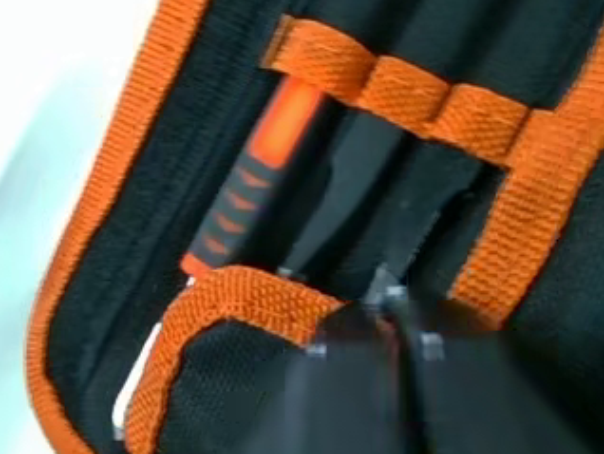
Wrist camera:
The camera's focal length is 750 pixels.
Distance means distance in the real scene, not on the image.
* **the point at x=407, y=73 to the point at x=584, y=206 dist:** 3 centimeters.
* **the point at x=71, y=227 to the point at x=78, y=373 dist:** 3 centimeters.
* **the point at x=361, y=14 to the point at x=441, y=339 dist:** 6 centimeters.
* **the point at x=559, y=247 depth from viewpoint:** 9 centimeters.
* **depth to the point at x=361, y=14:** 12 centimeters.
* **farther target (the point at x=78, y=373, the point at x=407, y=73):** The point at x=78, y=373.
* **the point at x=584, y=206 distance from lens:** 9 centimeters.
